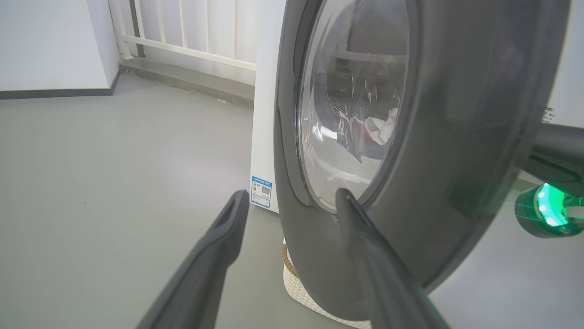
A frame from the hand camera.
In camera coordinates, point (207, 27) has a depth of 1148 mm.
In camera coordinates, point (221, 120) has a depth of 1167 mm.
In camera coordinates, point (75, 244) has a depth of 541 mm.
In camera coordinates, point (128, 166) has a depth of 806 mm.
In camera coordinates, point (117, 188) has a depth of 714 mm.
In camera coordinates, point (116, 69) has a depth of 1261 mm.
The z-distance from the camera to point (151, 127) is 1036 mm.
